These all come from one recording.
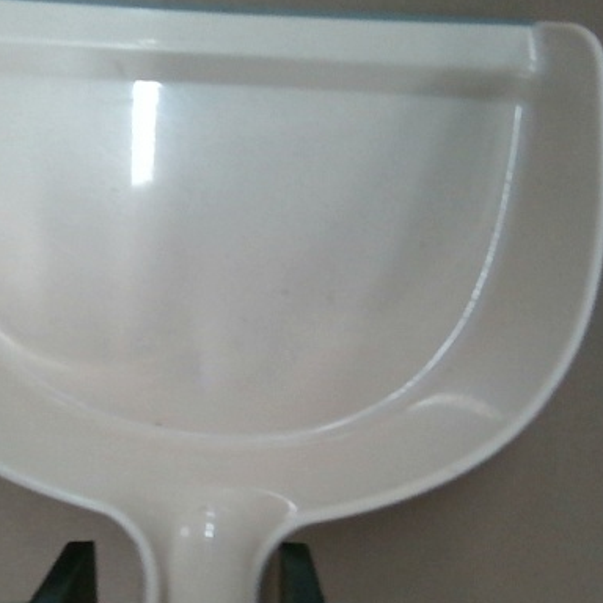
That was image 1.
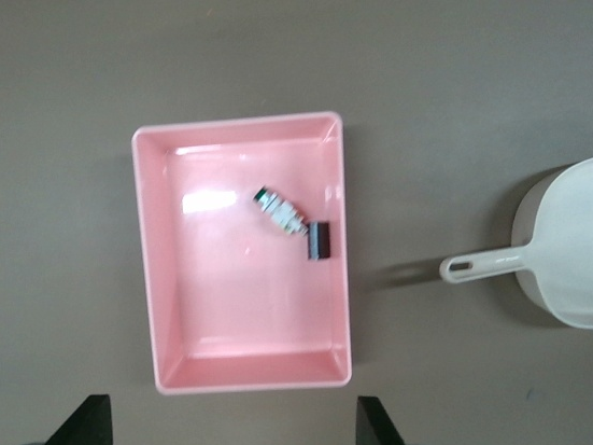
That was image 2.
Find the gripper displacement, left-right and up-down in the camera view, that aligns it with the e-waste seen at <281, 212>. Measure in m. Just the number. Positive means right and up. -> [+0.037, +0.094]
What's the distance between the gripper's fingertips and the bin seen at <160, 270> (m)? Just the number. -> 0.387
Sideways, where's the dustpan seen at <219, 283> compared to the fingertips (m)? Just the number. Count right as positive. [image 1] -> +0.009
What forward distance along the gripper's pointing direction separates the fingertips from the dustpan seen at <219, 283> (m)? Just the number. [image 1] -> 0.059
